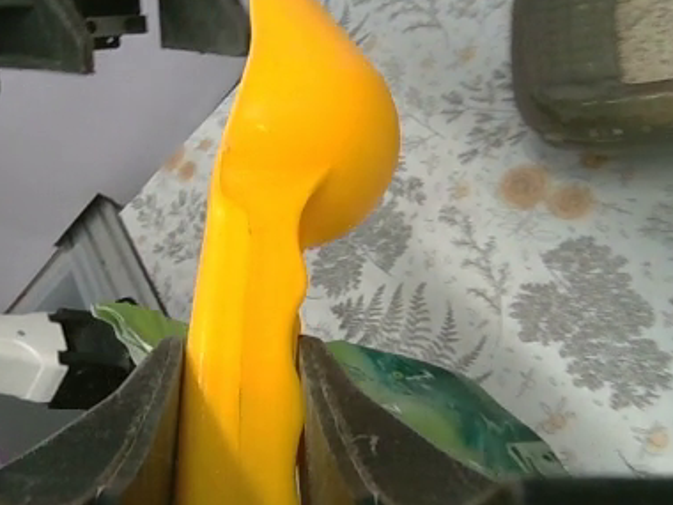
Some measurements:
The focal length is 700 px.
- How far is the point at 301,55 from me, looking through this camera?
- 6.7 in
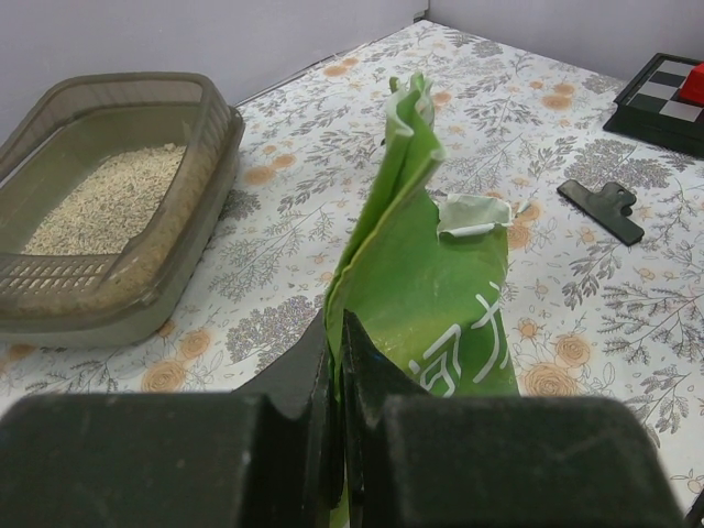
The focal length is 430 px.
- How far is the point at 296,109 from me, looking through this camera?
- 26.1 in
